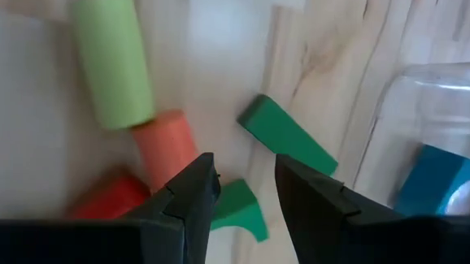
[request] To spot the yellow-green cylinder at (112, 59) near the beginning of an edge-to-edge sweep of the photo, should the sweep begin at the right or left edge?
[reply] left
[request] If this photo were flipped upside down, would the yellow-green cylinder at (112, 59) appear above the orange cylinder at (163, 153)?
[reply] no
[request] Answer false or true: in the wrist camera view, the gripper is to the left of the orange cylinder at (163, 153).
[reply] false
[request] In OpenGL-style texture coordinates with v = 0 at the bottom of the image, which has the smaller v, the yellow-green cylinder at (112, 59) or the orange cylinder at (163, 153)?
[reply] the orange cylinder
